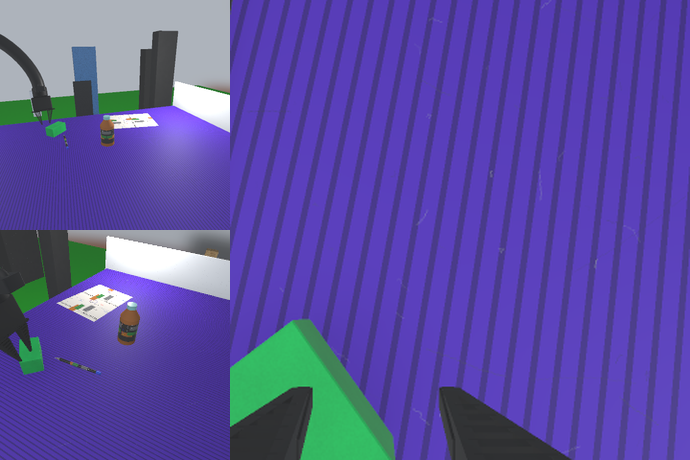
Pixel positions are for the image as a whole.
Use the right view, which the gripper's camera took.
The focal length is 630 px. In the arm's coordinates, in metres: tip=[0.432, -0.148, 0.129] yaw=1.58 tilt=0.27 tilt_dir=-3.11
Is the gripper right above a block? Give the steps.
Block: at (249, 385)
Spot straight below the gripper: (377, 370)
Offset right in the image ≈ -0.036 m
Offset up in the image ≈ -0.001 m
Image right, in the arm's axes = (cos(yaw), sin(yaw)) = (cos(1.58), sin(1.58)) = (-0.009, 1.000)
Image up, in the arm's axes = (-sin(yaw), cos(yaw)) = (-1.000, -0.009)
Move = offset right × image right + offset up × image up = -0.036 × (-0.009, 1.000) + (-0.001) × (-1.000, -0.009) = (0.001, -0.036) m
Goal = tip + move = (0.432, -0.148) + (0.001, -0.036) = (0.433, -0.184) m
Length of the move = √(0.001² + (-0.036)²) = 0.036 m
Lined up (within 0.02 m)? 0.036 ≥ 0.02, so no
